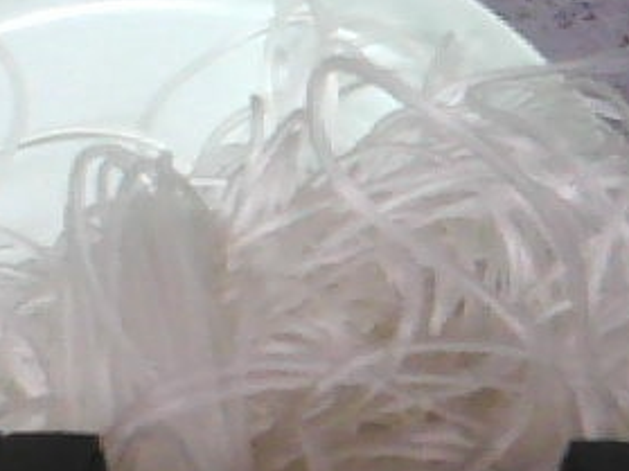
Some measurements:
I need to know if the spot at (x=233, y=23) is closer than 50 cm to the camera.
Yes.
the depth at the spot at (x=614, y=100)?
19.7 cm.
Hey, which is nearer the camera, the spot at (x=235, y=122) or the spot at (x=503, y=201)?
The spot at (x=503, y=201).
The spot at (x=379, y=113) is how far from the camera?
20.3 cm.
